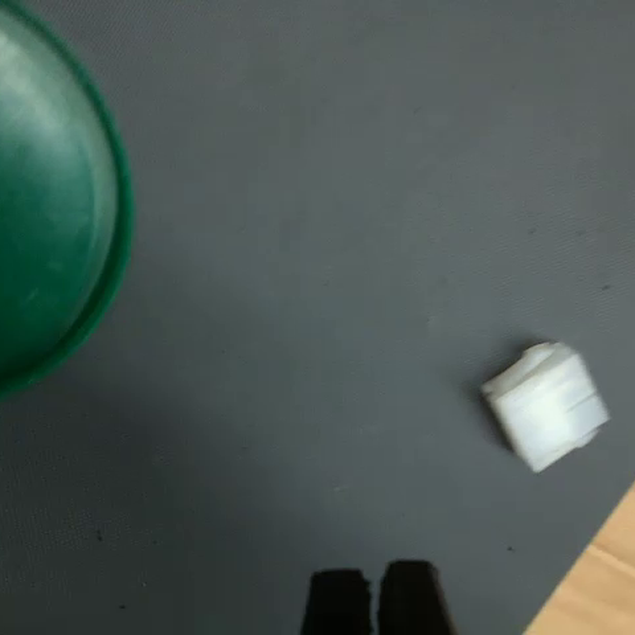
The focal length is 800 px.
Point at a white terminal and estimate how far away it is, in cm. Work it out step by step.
Position in the image: (547, 404)
Edges: (520, 357), (575, 449)
Apparent size = sqrt((575 - 520)^2 + (449 - 357)^2) = 107 px
Physical size ≈ 2.9 cm
Distance from the camera = focal length * physical size / apparent size = 800 * 2.9 / 107 = 21.7 cm
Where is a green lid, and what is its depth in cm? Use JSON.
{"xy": [1, 211], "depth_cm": 16.7}
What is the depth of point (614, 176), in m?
0.209
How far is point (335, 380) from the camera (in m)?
0.203
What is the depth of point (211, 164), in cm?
18.0
